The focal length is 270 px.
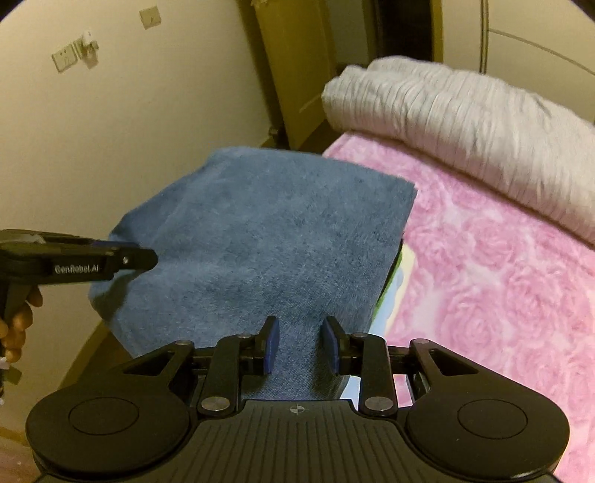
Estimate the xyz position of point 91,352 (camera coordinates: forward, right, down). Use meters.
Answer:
(0.994, -0.961, 0.454)

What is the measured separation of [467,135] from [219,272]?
1.728 ft

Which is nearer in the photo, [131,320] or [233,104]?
[131,320]

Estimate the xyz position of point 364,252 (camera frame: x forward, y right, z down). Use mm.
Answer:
(191, 49, -3)

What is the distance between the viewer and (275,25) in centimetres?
108.8

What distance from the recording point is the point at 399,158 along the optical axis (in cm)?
55.9

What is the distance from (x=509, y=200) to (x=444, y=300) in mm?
300

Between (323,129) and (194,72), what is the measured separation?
1.00 meters

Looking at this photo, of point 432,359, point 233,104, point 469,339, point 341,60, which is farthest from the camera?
point 341,60

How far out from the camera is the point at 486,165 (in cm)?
43.1

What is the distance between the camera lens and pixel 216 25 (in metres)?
0.98

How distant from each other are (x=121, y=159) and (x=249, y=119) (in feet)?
2.65

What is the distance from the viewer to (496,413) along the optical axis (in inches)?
1.70

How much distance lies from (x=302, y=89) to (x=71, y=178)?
1386mm

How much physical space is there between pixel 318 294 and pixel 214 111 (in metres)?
1.37

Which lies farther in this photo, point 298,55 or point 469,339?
point 298,55

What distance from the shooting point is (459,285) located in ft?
1.24

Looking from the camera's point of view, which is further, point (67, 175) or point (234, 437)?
point (67, 175)

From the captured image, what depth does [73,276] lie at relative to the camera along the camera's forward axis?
0.14m

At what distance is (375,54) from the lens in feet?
8.05

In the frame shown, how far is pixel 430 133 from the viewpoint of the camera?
483 millimetres

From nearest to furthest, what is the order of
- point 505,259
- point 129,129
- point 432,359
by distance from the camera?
point 432,359 → point 505,259 → point 129,129

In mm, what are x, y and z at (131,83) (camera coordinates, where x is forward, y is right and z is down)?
(809, -655, -696)
